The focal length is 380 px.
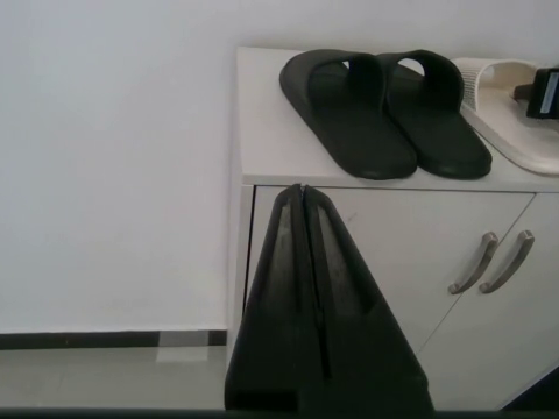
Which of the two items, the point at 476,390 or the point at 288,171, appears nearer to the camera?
the point at 288,171

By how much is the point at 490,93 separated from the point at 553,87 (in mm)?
85

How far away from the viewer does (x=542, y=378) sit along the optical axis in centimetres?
64.6

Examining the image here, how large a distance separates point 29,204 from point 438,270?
2.134 ft

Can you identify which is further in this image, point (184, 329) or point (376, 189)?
point (184, 329)

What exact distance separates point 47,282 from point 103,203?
10.50 inches

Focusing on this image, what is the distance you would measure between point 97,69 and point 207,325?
650 mm

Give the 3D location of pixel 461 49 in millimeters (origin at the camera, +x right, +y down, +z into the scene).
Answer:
(267, -236, 564)

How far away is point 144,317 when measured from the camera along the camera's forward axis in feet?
2.93

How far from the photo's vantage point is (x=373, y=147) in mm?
309

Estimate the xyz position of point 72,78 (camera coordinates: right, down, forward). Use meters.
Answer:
(-0.289, -0.182, 0.521)

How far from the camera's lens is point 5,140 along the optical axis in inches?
22.22

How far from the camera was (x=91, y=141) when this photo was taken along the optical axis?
582mm

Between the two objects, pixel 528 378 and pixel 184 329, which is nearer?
pixel 528 378

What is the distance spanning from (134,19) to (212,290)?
0.56m

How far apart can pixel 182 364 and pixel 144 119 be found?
0.65 metres

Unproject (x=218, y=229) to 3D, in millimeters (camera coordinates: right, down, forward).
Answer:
(-119, 39, 727)

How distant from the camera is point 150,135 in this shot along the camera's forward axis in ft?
1.93

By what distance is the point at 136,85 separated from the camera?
0.54 metres

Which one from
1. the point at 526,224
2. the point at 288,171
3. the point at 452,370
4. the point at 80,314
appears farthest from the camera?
the point at 80,314

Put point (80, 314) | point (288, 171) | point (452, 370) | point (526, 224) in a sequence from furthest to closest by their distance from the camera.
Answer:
point (80, 314) → point (452, 370) → point (526, 224) → point (288, 171)

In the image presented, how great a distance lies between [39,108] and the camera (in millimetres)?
542

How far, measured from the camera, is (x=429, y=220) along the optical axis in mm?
343
